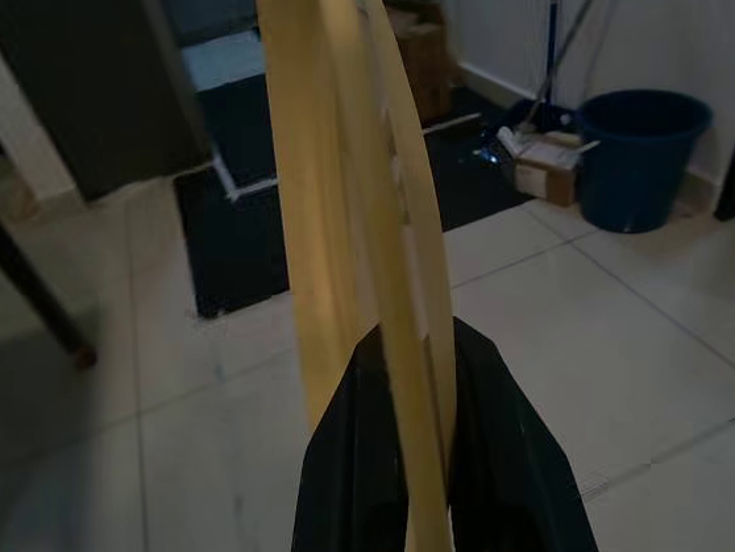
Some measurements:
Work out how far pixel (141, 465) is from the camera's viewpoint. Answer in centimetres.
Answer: 99.6cm, roughly.
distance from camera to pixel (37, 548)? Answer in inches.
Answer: Looks like 35.5in.
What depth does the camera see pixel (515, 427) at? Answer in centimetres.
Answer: Estimated at 7.0cm.
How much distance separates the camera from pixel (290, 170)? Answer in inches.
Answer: Roughly 6.9in from the viewpoint.
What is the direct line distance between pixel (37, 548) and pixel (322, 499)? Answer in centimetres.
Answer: Around 109.4cm.
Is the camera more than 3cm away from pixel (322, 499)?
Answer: Yep
